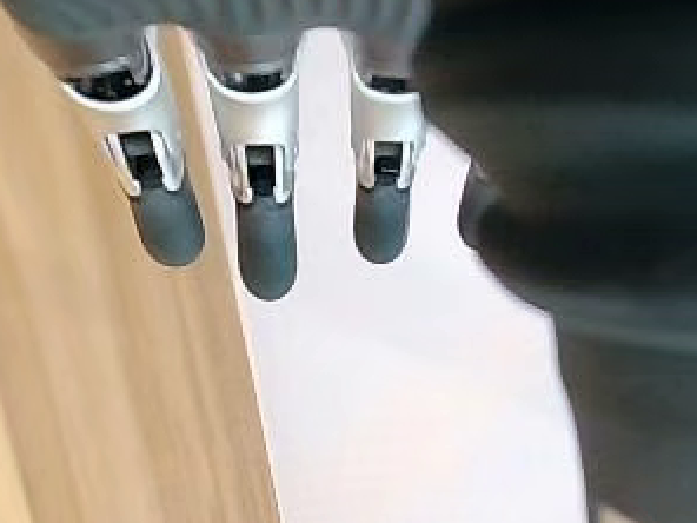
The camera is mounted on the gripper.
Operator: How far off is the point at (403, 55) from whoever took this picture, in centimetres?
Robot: approximately 8.7 centimetres
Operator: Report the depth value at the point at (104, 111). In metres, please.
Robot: approximately 0.111 metres
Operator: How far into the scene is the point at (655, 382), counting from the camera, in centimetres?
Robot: approximately 5.7 centimetres
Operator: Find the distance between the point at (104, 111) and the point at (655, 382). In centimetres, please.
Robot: approximately 8.8 centimetres
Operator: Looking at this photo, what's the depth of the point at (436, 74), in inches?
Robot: approximately 2.4 inches
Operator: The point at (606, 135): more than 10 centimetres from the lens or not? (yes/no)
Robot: no
